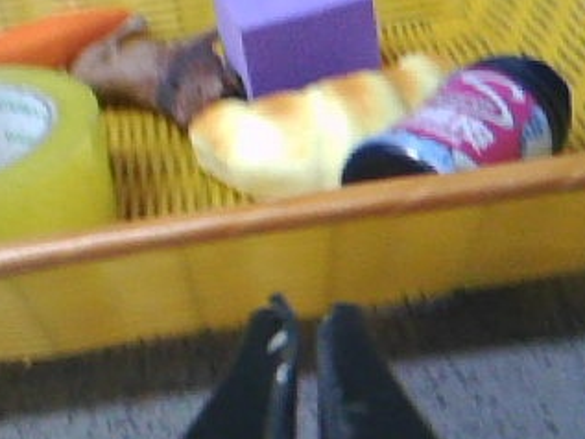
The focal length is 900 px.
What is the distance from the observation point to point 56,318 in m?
0.27

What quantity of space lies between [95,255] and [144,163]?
15.8cm

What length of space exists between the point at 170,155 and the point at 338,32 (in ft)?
0.30

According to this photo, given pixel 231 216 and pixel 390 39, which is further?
pixel 390 39

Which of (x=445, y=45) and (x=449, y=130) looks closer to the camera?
(x=449, y=130)

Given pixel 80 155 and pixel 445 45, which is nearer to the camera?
pixel 80 155

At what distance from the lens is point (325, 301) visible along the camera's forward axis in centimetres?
28.5

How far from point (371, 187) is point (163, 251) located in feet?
0.19

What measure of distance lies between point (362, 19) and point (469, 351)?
15.4cm

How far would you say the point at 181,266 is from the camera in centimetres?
25.0

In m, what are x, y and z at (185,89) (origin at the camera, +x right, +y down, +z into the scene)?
(-0.047, -0.057, 0.392)

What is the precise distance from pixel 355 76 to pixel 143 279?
0.14 m

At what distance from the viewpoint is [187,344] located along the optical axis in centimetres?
30.6

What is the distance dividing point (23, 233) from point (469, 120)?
0.15m

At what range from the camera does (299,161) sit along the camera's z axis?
333mm

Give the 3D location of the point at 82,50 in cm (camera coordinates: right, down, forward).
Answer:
(-10.4, -8.3, 44.1)

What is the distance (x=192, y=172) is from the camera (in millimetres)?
380

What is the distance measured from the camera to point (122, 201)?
1.212 ft

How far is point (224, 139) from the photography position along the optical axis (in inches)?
13.85

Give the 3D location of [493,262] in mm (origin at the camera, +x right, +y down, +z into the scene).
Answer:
(61, 13, 276)

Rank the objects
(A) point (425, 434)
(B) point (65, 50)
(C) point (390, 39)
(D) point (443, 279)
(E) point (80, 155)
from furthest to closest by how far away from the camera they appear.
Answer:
(C) point (390, 39), (B) point (65, 50), (E) point (80, 155), (D) point (443, 279), (A) point (425, 434)

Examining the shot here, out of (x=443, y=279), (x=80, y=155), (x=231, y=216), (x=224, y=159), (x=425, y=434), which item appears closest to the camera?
(x=425, y=434)

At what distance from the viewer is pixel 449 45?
0.45 meters
